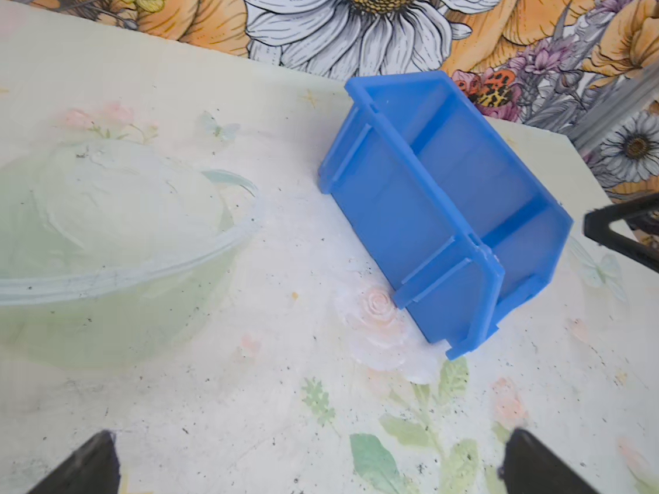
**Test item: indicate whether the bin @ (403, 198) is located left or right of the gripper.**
Right.

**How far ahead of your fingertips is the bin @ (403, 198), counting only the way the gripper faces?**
~0.256 meters.

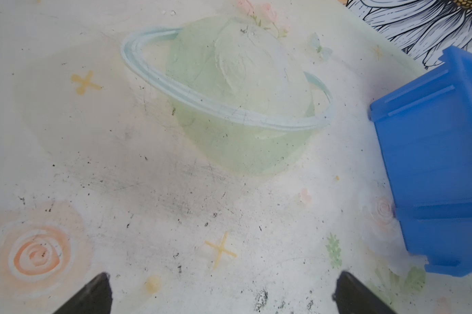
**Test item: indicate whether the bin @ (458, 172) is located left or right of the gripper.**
Right.

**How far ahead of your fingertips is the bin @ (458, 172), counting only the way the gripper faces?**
~0.156 meters.

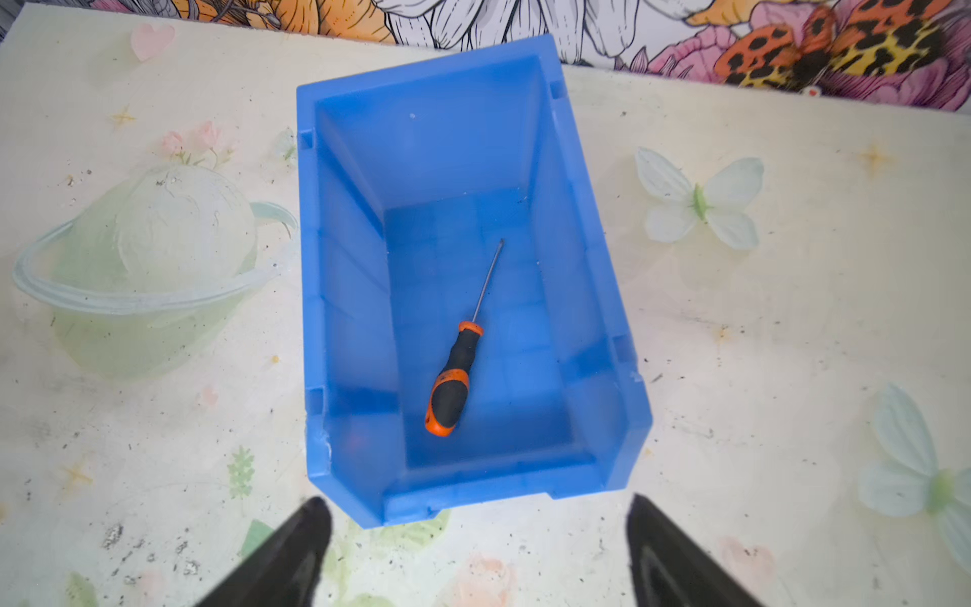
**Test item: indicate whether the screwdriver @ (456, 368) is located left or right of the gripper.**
Left.

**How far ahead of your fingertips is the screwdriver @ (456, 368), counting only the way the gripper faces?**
~0.141 meters.

